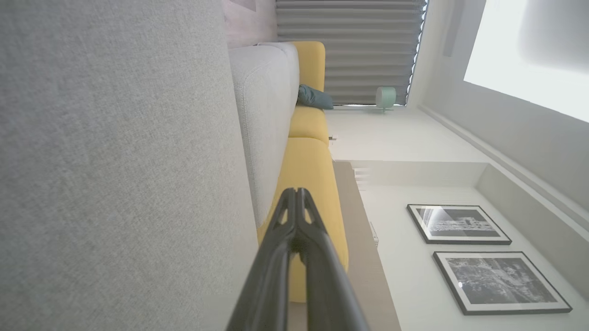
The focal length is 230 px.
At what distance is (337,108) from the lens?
3578 millimetres

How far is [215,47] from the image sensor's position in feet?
1.00

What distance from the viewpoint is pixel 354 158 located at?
6.932ft

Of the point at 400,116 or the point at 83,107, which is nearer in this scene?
the point at 83,107

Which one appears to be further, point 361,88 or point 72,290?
point 361,88

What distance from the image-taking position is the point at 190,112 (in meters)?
0.23

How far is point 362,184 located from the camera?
220.6 centimetres

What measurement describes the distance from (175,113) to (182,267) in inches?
5.87

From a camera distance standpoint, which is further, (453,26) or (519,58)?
(453,26)

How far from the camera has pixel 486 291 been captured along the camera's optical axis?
4.081 ft

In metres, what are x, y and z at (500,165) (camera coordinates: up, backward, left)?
(0.091, -1.974, -1.873)

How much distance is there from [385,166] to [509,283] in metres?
1.19

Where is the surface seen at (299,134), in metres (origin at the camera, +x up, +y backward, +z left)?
(0.333, -1.815, -0.042)

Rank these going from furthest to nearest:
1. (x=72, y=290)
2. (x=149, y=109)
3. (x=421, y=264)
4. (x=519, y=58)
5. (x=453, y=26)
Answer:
(x=453, y=26)
(x=519, y=58)
(x=421, y=264)
(x=149, y=109)
(x=72, y=290)

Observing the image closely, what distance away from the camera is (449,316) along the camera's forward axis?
1.17 meters

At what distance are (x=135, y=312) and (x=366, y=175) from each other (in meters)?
2.15

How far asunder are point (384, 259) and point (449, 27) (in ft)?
11.15

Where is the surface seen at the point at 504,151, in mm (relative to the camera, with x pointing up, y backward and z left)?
(239, -2099, -2026)

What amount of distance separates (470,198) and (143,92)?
254.7 cm

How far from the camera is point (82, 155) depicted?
12.3 centimetres

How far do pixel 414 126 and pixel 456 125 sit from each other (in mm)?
488

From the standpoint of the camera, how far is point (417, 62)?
330.5 cm

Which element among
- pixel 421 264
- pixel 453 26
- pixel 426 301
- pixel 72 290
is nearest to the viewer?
pixel 72 290
